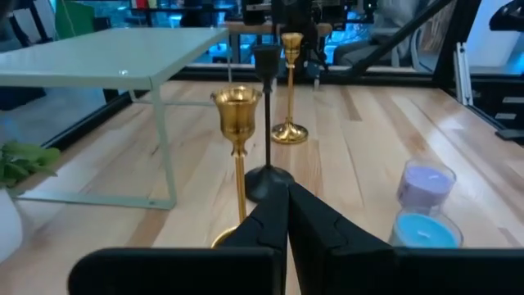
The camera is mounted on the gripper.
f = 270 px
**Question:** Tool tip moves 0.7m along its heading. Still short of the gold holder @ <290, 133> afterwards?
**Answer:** No.

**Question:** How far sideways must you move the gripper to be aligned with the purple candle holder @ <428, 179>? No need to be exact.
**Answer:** Right 0.18m.

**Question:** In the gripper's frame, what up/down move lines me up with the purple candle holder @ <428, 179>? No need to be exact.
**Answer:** Down 0.08m.

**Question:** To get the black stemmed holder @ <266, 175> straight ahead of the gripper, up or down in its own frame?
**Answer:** Down.

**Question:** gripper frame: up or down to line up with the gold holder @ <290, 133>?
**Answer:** Down.

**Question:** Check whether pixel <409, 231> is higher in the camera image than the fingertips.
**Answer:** No.

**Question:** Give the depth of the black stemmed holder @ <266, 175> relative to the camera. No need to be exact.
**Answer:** About 0.34m.

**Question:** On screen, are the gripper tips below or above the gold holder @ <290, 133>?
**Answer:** Below.

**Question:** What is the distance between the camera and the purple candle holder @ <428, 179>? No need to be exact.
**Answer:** About 0.30m.

